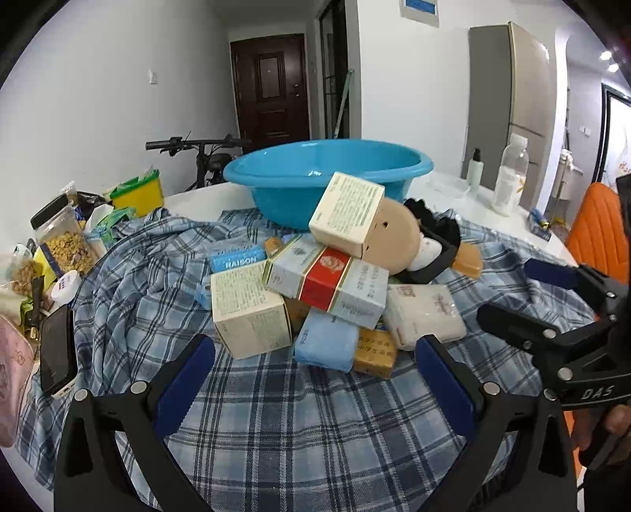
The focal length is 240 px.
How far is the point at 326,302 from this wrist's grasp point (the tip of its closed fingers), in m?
0.04

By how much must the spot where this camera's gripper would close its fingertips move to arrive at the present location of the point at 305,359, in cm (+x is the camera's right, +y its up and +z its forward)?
(-0.7, -3.0, 3.0)

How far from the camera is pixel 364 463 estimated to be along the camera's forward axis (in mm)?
126

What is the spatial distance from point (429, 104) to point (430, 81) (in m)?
0.18

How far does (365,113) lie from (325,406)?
5.576 ft

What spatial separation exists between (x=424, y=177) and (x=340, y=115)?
131.2 centimetres

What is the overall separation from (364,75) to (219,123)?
1.89 m

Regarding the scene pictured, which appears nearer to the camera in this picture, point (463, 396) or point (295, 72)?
point (463, 396)

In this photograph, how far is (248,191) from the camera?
1.694 feet

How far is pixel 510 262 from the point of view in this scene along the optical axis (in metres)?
0.27

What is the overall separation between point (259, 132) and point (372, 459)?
434.5 cm

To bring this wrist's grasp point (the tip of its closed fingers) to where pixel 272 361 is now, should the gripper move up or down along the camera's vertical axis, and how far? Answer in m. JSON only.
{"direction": "down", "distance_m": 0.050}

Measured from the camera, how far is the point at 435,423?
0.14 metres

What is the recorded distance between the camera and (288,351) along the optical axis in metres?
0.21

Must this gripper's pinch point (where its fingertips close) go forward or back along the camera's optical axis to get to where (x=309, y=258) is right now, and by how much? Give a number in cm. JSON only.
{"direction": "forward", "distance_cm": 5.1}

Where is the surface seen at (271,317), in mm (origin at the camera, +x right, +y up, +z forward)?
(-34, -39, 182)

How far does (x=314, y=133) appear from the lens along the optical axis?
3.45 m

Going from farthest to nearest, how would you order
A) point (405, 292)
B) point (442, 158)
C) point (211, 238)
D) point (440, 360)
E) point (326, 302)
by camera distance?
point (442, 158) > point (211, 238) > point (405, 292) > point (326, 302) > point (440, 360)

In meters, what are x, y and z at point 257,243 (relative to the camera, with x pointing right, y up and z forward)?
(-0.081, 0.032, 0.335)

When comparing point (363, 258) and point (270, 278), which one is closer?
point (270, 278)

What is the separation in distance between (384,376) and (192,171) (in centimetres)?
190.9

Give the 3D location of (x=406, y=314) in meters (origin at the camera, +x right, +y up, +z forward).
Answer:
(0.071, -0.038, 0.176)

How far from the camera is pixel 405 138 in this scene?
150.5 cm

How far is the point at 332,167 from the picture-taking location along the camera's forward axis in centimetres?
51.2

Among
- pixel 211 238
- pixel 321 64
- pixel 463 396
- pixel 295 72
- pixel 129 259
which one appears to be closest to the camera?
pixel 463 396

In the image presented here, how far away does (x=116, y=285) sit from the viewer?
238 mm

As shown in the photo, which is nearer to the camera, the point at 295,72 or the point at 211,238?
the point at 211,238
